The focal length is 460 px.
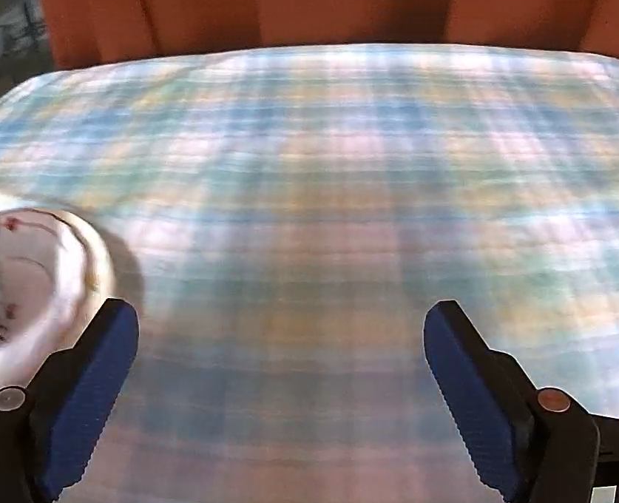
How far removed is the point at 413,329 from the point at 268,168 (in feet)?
0.68

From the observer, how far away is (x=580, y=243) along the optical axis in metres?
0.33

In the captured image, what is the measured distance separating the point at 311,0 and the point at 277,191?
0.33 m

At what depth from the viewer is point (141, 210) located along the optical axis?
0.38 metres

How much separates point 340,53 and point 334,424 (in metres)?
0.50

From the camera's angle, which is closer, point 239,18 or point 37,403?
point 37,403

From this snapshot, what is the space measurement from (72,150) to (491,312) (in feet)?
1.46

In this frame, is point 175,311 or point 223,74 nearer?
point 175,311

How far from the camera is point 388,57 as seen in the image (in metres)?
0.57

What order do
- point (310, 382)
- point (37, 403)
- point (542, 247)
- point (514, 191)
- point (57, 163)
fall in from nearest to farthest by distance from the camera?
point (37, 403) < point (310, 382) < point (542, 247) < point (514, 191) < point (57, 163)

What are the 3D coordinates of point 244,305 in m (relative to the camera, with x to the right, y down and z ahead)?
(-0.044, 0.038, 0.313)

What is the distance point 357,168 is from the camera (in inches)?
16.20

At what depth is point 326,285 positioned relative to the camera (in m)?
0.32

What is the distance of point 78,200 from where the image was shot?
0.39 meters

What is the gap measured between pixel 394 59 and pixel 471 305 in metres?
0.39

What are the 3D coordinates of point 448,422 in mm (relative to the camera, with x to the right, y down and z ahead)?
(82, 102, 248)

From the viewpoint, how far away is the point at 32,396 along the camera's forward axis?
0.07m

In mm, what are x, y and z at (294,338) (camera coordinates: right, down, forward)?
(-9, 57, 294)

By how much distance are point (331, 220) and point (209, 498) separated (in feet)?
0.76

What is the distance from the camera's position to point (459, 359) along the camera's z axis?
0.313ft

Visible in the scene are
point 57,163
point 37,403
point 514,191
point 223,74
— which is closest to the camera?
point 37,403

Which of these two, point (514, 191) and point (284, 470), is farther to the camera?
point (514, 191)

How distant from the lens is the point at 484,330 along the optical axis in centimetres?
29.0
